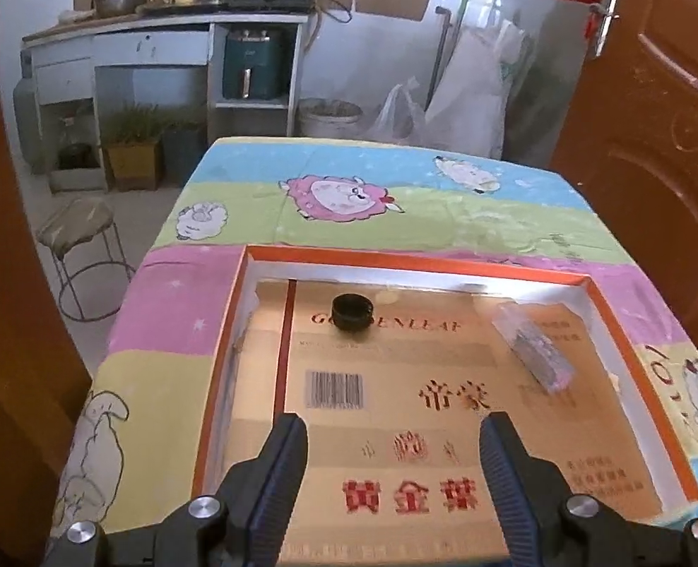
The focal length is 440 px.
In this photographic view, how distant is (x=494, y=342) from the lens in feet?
1.030

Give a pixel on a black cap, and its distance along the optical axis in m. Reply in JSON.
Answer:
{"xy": [353, 312], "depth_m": 0.314}

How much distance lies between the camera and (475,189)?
533mm

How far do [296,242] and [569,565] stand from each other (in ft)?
1.176

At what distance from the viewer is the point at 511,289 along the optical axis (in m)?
0.355

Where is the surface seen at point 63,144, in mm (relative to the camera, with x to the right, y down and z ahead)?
(-1323, -649, 1602)

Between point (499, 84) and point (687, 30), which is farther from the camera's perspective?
point (499, 84)

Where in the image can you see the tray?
[641,365]

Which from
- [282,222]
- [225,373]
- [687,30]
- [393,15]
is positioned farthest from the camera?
[393,15]

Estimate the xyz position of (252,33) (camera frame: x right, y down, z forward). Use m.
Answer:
(-0.392, -0.959, 1.444)

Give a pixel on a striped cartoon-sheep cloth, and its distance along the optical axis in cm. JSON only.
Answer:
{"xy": [422, 213], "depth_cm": 46.1}

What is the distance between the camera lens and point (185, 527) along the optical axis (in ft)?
0.226

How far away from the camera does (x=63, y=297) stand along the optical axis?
1203 millimetres

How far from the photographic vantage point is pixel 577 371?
0.974 feet

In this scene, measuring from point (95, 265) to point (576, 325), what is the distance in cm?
147.9

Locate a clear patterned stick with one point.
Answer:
(535, 347)

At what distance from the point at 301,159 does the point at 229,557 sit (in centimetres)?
52.5

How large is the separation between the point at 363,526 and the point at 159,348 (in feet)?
0.587

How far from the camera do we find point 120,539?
6.9 centimetres

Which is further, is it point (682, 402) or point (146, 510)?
point (682, 402)

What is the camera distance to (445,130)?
1437mm
